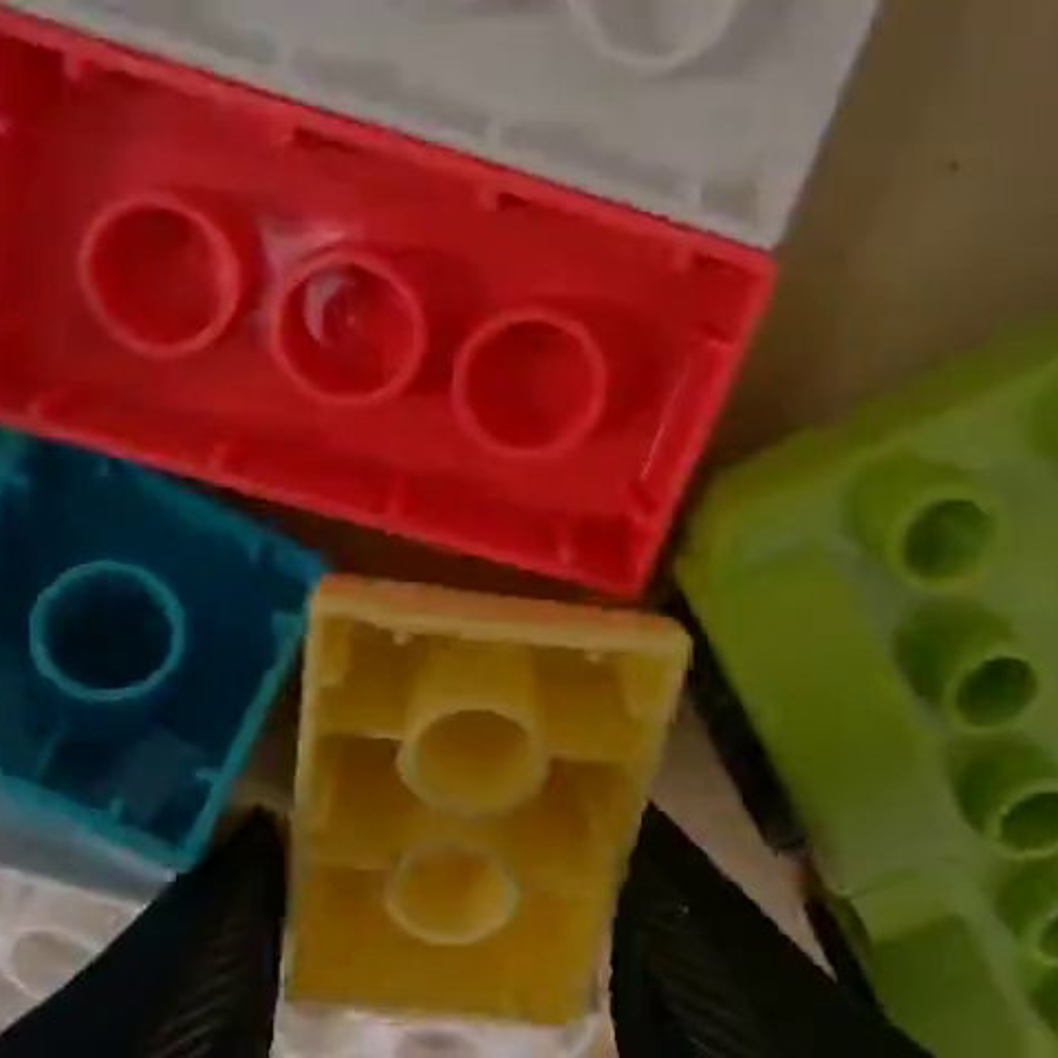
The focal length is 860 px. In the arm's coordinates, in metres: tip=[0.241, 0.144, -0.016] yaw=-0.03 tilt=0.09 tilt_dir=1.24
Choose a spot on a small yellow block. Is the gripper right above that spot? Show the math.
Small yellow block: pixel (457, 774)
Where the gripper would land: (448, 849)
Offset right in the image: about 0.001 m
Offset up in the image: about 0.016 m
Image right, in the arm's axes = (cos(yaw), sin(yaw)) = (cos(-0.03), sin(-0.03)) = (1.000, -0.030)
Image up, in the arm's axes = (-sin(yaw), cos(yaw)) = (0.030, 1.000)
Move = offset right * image right + offset up * image up = 0.001 * (1.000, -0.030) + 0.016 * (0.030, 1.000) = (0.001, 0.016) m
Target = tip + move = (0.241, 0.144) + (0.001, 0.016) = (0.242, 0.160) m
Length of the move = sqrt(0.001^2 + 0.016^2) = 0.016 m
Lined up (within 0.02 m)? 0.016 < 0.02, so yes
